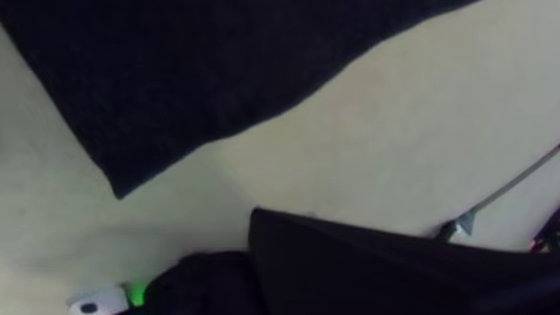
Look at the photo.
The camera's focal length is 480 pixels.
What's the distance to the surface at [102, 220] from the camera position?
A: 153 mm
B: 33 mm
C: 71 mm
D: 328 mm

A

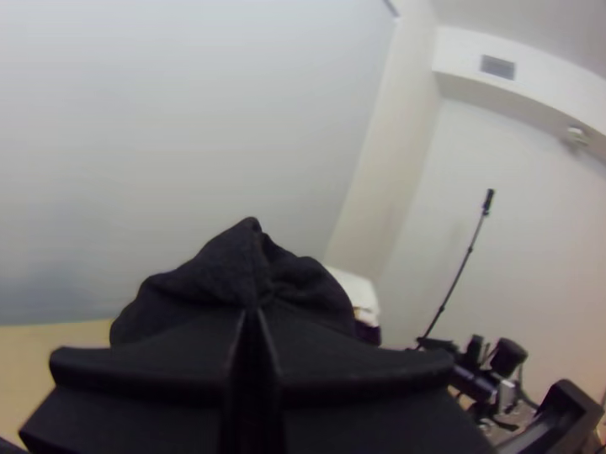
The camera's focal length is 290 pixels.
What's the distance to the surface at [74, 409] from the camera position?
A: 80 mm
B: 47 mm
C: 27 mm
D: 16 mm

C

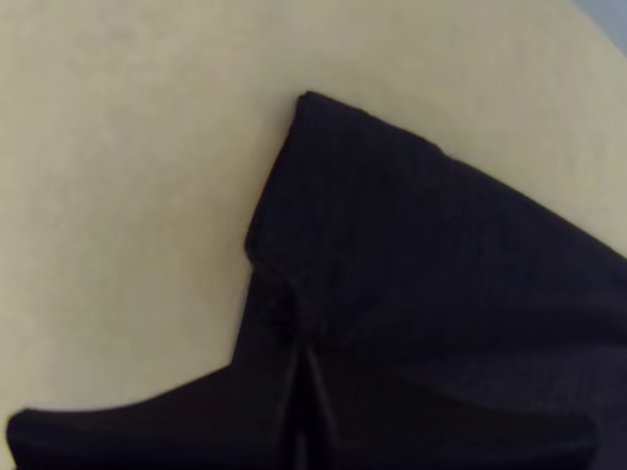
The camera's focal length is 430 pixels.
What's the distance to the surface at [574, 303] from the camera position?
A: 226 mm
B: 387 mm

A

